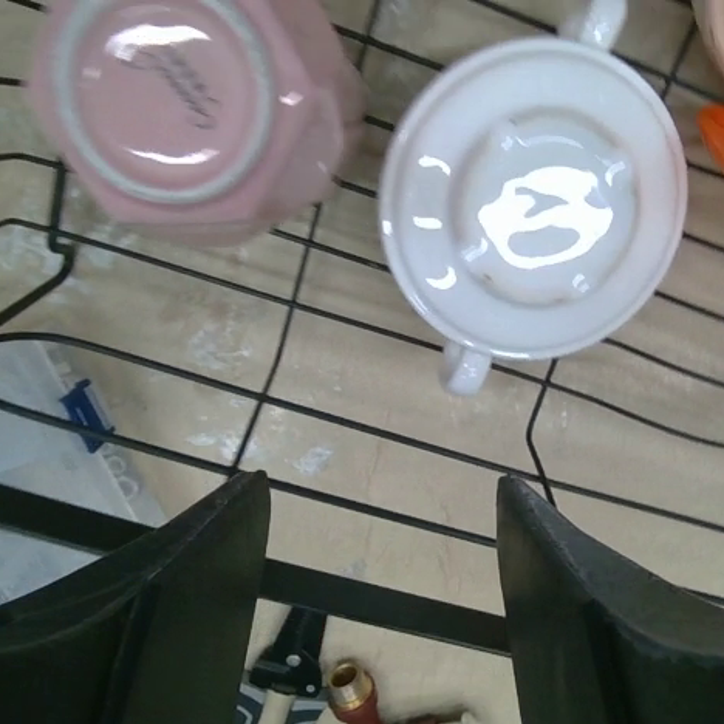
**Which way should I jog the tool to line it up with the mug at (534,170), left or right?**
Right, that's it.

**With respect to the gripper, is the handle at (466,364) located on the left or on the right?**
From what I can see, right.

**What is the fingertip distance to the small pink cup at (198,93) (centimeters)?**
It's 9.3 cm.

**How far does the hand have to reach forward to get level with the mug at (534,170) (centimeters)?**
About 10.8 cm along the axis.

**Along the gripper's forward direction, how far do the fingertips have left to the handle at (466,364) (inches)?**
3.5 in.

